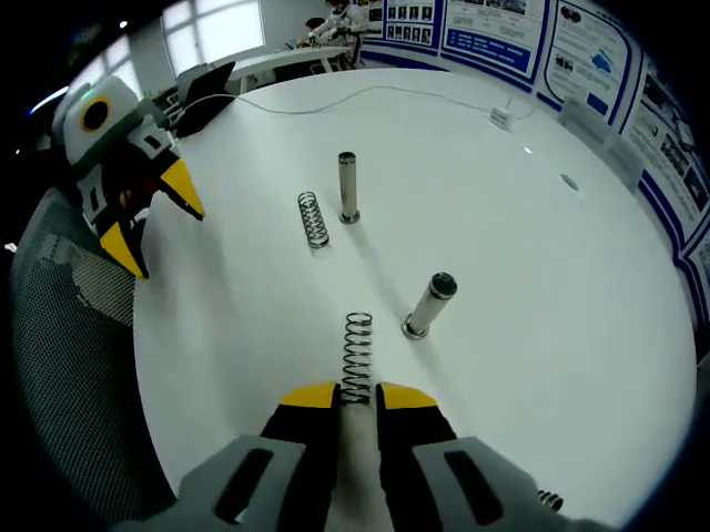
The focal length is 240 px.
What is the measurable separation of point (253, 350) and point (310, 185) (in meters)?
0.15

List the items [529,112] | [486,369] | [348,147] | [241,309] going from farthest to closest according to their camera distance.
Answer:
[529,112], [348,147], [241,309], [486,369]

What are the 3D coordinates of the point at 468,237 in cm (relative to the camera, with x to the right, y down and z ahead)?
(8.9, -3.0, 17.5)

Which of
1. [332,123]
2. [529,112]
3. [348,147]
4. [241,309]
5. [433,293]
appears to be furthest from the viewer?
[529,112]

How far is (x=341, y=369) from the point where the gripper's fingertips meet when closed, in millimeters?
16

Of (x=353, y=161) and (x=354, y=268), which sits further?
(x=354, y=268)

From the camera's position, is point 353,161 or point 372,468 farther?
point 353,161

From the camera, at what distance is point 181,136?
0.33m

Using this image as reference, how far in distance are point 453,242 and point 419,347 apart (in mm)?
88

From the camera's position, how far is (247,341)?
0.434 feet

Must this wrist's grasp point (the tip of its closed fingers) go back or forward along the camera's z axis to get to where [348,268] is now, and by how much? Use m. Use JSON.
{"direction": "forward", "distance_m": 0.034}

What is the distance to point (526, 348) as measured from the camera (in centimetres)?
12.7

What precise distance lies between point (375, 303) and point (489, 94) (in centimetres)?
77.3

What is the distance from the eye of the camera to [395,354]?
130 mm

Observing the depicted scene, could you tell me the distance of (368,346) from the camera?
13.3cm

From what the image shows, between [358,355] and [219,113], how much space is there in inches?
23.41

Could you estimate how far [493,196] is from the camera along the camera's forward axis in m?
0.20

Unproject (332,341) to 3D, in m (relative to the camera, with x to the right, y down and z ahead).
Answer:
(-0.016, 0.040, 0.134)

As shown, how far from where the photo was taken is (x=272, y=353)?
0.425 ft

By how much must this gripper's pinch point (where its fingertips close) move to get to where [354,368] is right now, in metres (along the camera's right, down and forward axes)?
(-0.007, -0.008, 0.000)

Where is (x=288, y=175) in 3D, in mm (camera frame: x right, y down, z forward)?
(-72, -101, 216)

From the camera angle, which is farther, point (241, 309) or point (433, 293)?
point (241, 309)

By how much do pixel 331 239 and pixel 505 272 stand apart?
0.452 feet

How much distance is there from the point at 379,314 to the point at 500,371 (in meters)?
0.09

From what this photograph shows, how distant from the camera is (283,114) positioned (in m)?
0.32

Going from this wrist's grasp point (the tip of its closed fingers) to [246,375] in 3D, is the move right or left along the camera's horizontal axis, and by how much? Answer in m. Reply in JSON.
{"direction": "left", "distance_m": 0.073}

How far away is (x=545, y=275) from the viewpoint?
0.16m
